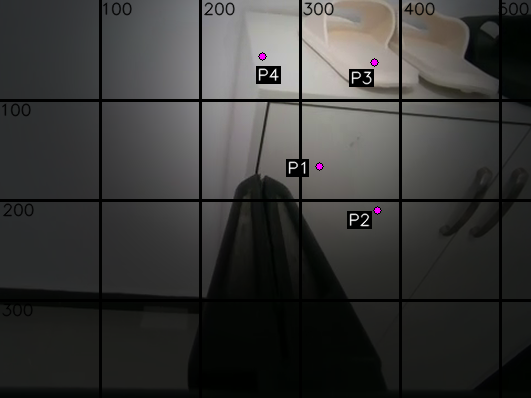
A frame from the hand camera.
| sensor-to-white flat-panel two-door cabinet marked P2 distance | 28 centimeters |
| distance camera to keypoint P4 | 25 centimeters |
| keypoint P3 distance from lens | 24 centimeters |
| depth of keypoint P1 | 25 centimeters |
